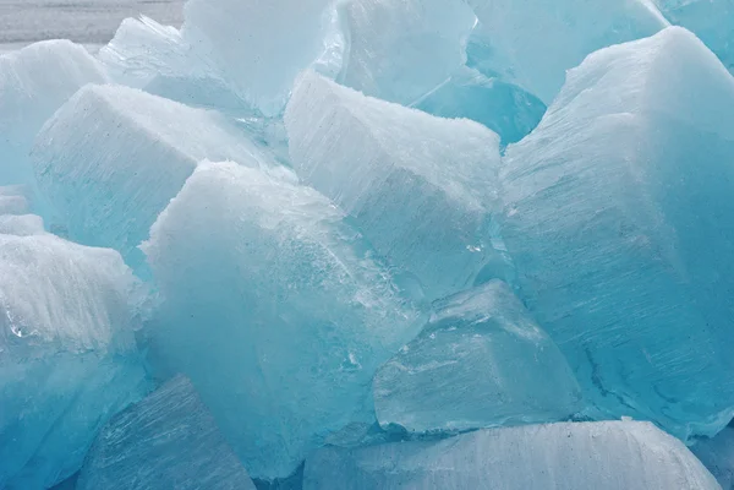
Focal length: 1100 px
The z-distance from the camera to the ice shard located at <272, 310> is 239 centimetres.
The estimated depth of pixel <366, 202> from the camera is 255 centimetres.
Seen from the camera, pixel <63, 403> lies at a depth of 232 centimetres.
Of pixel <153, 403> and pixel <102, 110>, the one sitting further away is pixel <102, 110>.
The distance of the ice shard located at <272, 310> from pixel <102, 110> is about 71 centimetres.
